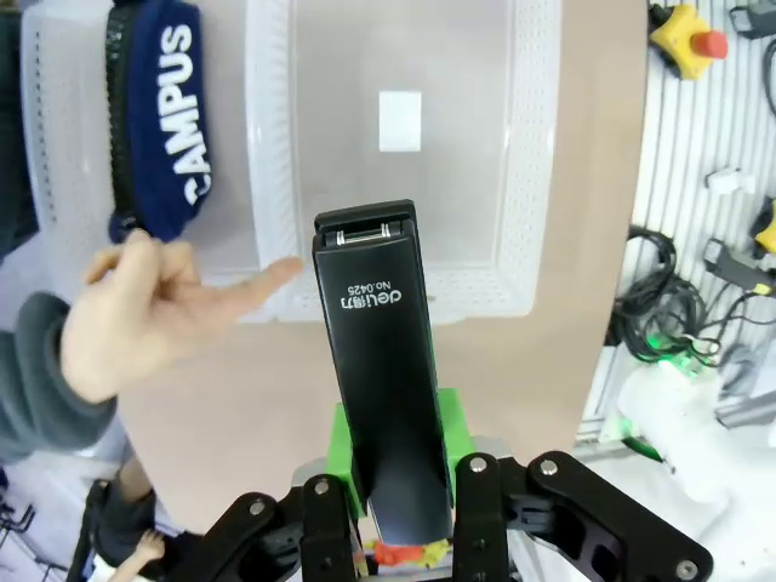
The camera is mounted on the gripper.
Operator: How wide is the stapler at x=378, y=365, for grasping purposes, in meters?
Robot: ~0.026m
